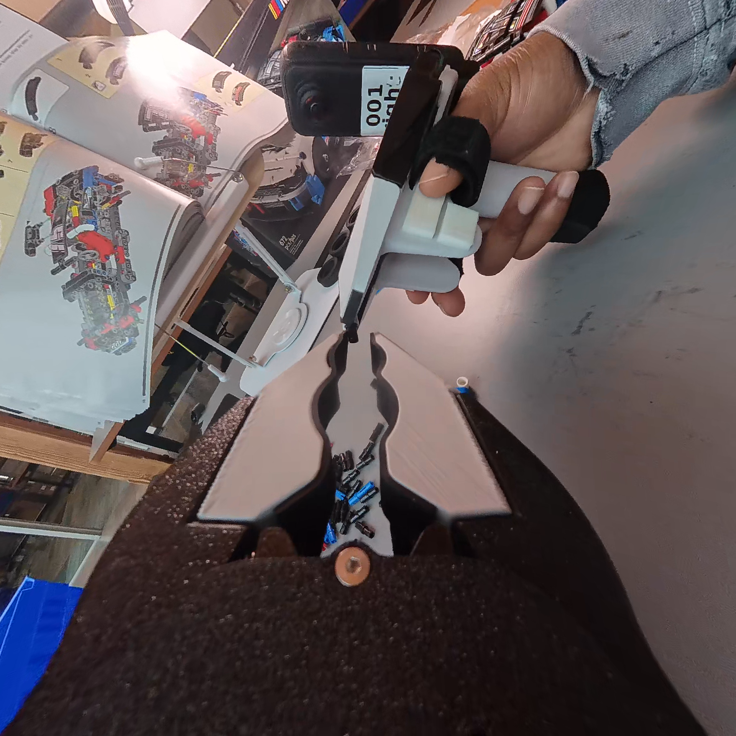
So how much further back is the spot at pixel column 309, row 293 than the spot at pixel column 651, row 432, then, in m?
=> 0.338 metres
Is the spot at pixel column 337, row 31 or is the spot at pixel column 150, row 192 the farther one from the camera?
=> The spot at pixel column 337, row 31
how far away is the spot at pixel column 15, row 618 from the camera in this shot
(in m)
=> 0.372 metres
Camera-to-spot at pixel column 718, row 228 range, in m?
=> 0.158 metres
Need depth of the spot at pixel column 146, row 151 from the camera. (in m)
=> 0.319 metres
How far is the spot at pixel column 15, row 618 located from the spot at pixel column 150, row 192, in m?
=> 0.523 metres
